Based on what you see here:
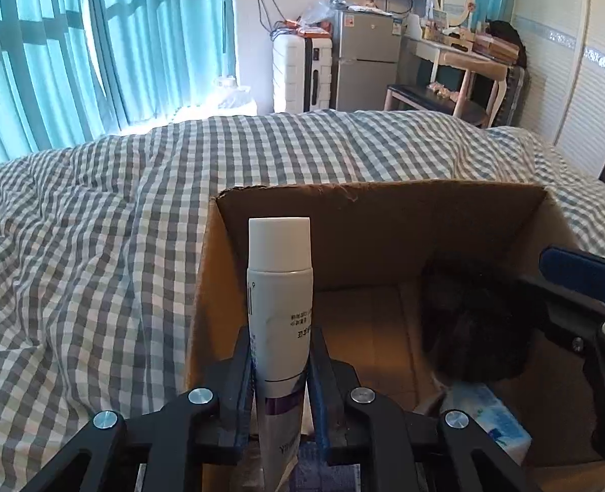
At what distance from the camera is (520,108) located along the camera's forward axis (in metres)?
1.921

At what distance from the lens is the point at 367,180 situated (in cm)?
34.7

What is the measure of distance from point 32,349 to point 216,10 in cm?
211.4

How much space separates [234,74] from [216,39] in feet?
0.931

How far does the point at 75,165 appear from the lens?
0.364 meters

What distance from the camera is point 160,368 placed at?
7.41 inches

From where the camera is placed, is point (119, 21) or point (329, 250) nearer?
point (329, 250)

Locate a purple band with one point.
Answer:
(283, 402)

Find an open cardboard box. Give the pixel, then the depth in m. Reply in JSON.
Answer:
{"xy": [372, 210], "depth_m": 0.172}

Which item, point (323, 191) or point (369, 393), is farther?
point (323, 191)

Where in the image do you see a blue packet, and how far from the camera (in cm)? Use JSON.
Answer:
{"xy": [326, 479], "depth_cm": 11.5}

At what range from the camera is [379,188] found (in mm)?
161

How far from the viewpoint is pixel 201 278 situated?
0.124m

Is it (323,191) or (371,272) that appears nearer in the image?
(323,191)

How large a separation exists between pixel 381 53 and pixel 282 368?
1.922 meters

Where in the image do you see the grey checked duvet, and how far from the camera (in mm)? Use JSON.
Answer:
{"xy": [62, 266], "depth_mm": 236}

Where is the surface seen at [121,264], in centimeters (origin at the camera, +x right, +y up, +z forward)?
(-16.3, -1.5, 25.0)

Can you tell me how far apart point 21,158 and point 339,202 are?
595 millimetres

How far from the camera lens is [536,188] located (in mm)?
161

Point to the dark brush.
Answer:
(474, 321)

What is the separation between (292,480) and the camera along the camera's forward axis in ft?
0.376

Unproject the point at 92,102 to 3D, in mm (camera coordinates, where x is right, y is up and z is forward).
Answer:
(-1228, 875, 1409)

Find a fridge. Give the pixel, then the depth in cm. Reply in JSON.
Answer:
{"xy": [367, 57], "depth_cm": 154.1}
